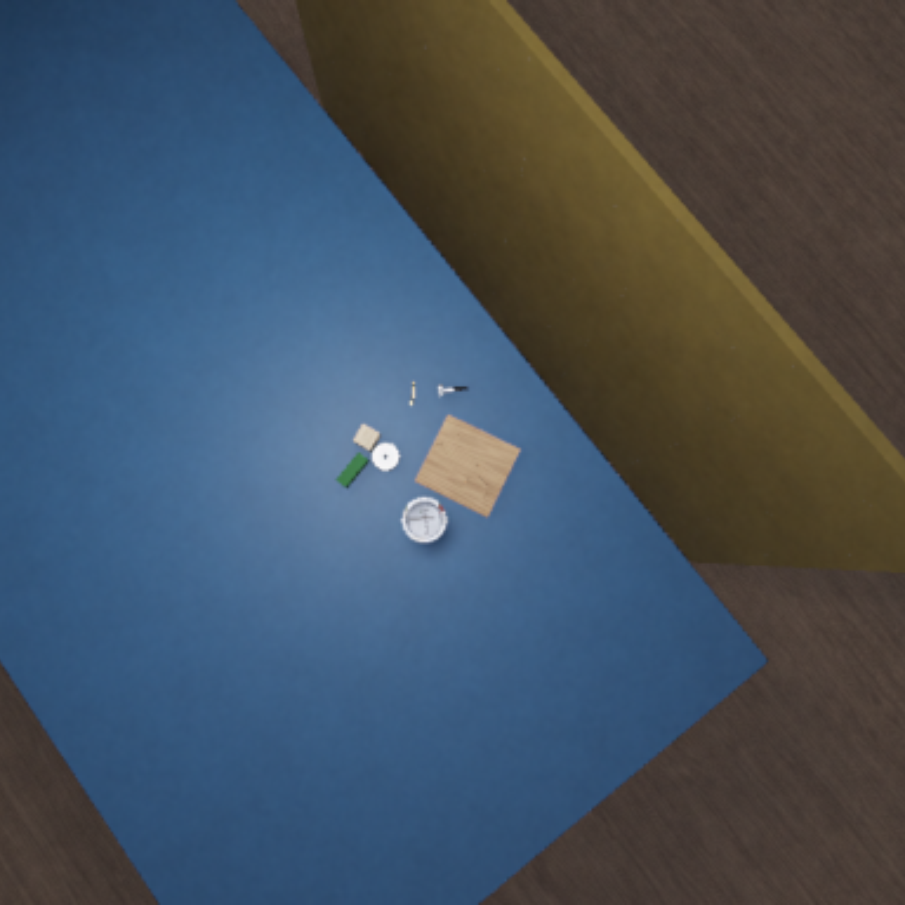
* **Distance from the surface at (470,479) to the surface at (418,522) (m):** 0.105
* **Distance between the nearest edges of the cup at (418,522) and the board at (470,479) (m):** 0.018
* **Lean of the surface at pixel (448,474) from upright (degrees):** 90
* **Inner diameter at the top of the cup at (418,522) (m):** 0.057
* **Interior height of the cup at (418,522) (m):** 0.046
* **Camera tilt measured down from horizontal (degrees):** 82
